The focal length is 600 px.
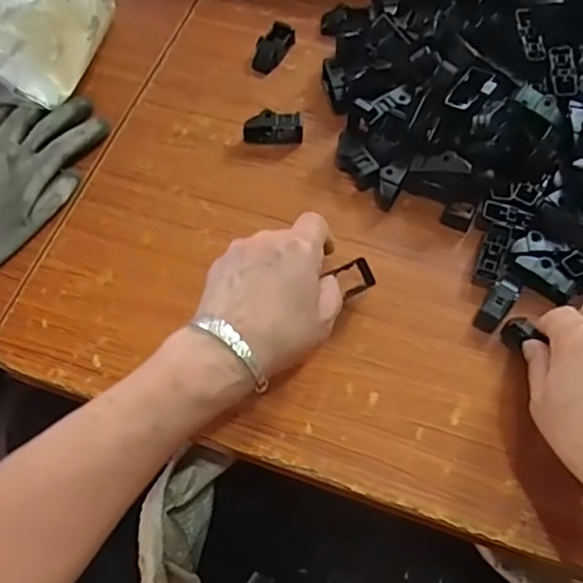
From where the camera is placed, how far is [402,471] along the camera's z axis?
0.397m

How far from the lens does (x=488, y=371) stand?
0.426 m

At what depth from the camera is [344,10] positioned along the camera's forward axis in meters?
0.567

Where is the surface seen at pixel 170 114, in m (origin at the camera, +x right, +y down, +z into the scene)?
(-0.108, -0.158, 0.535)

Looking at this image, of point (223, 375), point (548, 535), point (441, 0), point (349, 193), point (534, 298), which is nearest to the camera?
point (223, 375)

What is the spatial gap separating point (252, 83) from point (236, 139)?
6.4cm

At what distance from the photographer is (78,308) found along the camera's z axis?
46.0cm

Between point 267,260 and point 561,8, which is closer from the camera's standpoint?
point 267,260

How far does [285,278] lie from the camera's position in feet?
1.215

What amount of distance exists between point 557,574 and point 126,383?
35.5 cm

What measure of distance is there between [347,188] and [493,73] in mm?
155

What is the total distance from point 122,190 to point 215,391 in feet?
0.768

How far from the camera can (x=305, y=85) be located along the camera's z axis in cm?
54.9

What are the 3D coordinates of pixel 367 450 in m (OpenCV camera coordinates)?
(0.051, 0.107, 0.405)

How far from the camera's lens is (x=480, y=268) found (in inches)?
17.53

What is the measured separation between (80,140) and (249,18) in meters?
0.213

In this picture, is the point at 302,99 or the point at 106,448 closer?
the point at 106,448

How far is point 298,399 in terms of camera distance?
42.1 cm

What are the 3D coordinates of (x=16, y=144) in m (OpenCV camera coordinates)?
(-0.229, -0.123, 0.502)

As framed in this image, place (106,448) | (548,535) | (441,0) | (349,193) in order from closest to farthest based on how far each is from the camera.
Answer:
(106,448) < (548,535) < (349,193) < (441,0)

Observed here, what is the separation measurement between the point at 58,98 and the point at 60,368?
0.242 m

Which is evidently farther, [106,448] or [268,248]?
[268,248]

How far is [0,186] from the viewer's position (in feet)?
1.600
